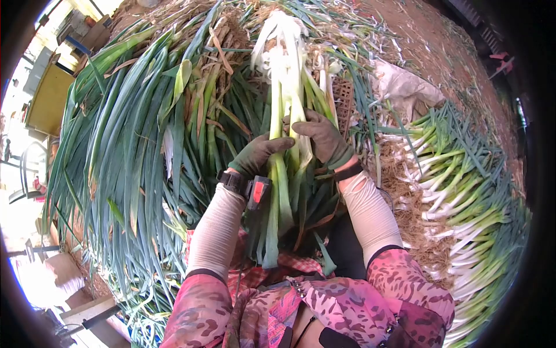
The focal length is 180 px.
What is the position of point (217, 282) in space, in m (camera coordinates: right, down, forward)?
(-0.076, 0.181, 0.229)

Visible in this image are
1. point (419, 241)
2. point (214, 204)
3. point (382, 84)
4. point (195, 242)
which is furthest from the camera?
point (382, 84)

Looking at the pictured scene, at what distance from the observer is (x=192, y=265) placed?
0.874 feet

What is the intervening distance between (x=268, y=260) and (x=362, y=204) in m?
0.23

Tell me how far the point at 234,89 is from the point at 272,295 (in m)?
0.61

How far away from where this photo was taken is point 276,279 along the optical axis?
0.40 meters

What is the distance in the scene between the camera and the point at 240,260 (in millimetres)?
356

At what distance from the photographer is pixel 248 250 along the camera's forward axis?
14.76 inches

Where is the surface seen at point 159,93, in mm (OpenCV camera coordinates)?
(-271, -187, 362)

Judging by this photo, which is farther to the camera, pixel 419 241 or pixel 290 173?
pixel 419 241

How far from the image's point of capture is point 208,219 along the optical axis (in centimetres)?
30.6

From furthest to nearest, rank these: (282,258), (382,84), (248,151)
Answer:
(382,84) > (282,258) > (248,151)

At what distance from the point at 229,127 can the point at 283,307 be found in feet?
1.68

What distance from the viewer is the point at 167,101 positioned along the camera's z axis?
36.8cm

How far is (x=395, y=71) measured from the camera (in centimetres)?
77.4

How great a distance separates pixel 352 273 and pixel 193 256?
385 millimetres

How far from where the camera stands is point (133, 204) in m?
0.35

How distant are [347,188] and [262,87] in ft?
1.63

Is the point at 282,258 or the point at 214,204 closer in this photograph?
the point at 214,204

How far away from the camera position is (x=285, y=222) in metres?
0.36

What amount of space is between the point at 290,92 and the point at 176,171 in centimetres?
35.7

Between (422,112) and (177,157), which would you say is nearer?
(177,157)

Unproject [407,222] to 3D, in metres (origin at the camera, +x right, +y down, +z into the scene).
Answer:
(0.626, 0.243, 0.578)
